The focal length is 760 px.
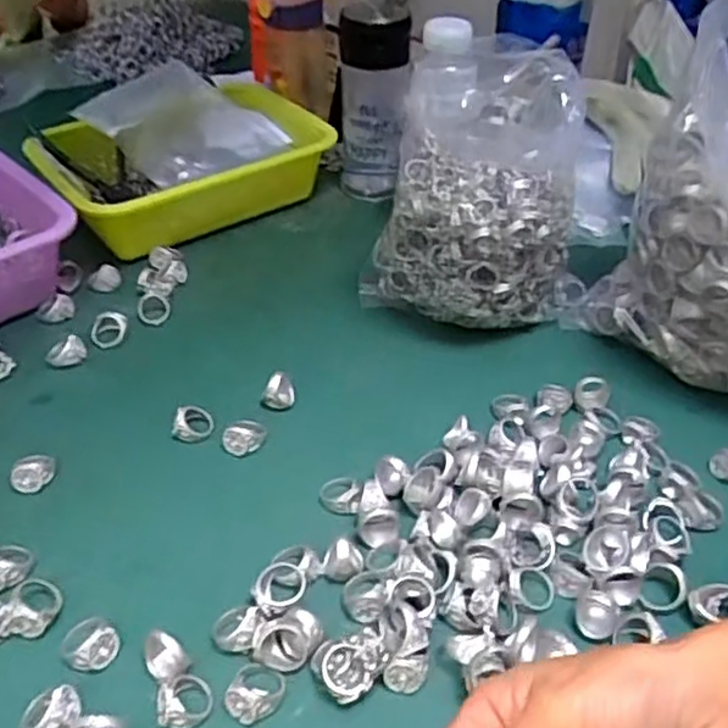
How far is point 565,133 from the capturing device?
1.730 ft

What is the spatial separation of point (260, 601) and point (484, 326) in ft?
0.985

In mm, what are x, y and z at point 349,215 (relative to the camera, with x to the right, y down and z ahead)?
(-15, -154, 776)

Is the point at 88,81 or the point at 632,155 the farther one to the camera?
the point at 88,81

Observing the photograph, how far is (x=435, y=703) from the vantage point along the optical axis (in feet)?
1.307

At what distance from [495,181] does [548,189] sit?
4.0 cm

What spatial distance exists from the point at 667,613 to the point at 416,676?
145 millimetres

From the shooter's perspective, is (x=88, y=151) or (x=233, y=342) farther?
(x=88, y=151)

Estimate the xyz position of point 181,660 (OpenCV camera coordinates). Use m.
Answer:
(-0.093, 0.150, 0.386)

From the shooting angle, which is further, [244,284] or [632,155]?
[632,155]

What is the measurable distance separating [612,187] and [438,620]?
0.533 metres

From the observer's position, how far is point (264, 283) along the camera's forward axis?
27.26 inches

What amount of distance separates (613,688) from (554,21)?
2.510 meters

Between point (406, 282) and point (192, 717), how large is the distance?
356 mm

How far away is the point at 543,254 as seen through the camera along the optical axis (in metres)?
0.577

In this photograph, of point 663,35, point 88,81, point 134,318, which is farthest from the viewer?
point 663,35

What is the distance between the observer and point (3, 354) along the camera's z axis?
0.574m

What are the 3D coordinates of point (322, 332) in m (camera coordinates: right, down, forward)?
(-0.036, -0.028, 0.655)

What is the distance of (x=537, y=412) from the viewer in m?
0.529

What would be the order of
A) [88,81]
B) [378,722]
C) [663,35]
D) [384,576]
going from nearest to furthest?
[378,722] < [384,576] < [88,81] < [663,35]

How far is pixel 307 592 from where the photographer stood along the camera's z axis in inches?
17.23

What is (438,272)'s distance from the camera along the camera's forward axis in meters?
0.569

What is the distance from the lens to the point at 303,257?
0.716 meters
